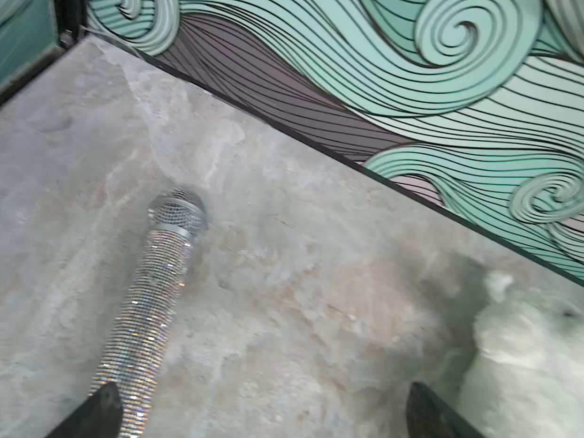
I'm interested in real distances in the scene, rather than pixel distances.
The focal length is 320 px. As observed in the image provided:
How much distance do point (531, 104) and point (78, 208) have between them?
1.765ft

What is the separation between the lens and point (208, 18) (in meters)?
0.386

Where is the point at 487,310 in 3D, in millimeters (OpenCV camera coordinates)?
(175, 78, 306)

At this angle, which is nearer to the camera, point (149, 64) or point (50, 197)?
point (50, 197)

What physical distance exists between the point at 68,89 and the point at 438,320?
48.5 cm

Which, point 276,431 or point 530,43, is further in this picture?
point 530,43

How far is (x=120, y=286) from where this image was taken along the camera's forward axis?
0.246 metres

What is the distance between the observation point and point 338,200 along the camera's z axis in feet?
1.381

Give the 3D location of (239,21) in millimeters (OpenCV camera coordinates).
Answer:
(-67, -230, 386)

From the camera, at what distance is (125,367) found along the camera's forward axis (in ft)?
0.621

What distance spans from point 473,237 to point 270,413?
0.414 m

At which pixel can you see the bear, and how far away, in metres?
[542,363], 0.303 metres

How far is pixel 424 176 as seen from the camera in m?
0.524

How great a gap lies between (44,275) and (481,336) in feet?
1.220

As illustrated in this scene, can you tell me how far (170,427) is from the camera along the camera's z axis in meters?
0.219

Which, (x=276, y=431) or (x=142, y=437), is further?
(x=276, y=431)

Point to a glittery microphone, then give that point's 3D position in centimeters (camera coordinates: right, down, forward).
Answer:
(156, 295), at (-9.7, 5.1, 21.7)

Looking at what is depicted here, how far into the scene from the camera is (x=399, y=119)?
46.1cm

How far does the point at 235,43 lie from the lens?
0.405m
